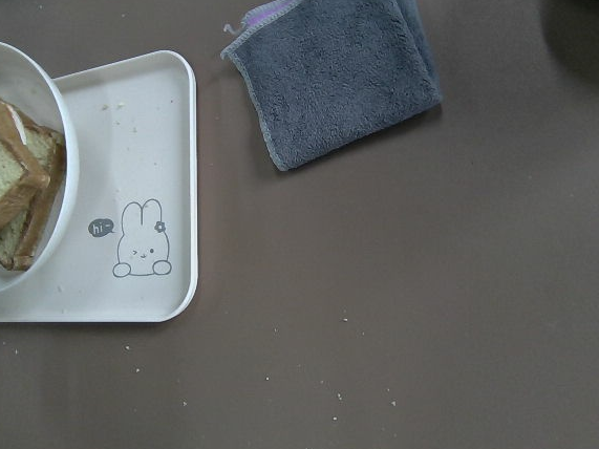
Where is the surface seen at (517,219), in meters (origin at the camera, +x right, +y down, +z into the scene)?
(0.133, -0.003, 0.298)

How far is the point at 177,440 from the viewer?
0.371 metres

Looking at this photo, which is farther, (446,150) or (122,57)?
(122,57)

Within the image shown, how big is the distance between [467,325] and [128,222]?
278 millimetres

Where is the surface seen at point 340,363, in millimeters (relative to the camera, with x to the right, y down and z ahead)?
(28, 94, 330)

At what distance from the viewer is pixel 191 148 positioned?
38.2cm

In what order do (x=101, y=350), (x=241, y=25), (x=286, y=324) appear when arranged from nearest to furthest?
(x=286, y=324) → (x=241, y=25) → (x=101, y=350)

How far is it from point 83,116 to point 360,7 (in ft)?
0.879

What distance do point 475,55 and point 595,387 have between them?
0.696ft

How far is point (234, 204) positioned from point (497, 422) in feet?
0.753

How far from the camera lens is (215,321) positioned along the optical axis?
36.9cm

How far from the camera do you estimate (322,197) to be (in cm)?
34.7

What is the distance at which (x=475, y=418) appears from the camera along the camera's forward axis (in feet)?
0.967

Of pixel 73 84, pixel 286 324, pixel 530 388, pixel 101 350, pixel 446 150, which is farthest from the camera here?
pixel 73 84

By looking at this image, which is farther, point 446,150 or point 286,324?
point 286,324

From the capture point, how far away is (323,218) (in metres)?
0.345

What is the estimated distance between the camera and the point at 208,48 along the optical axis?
39.9 cm

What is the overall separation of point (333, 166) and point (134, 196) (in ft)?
0.579

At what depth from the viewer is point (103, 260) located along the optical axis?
0.415m

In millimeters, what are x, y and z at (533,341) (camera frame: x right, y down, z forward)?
(137, 69, 287)

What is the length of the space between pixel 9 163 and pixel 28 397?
0.216 meters

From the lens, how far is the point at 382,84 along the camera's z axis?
0.328 m
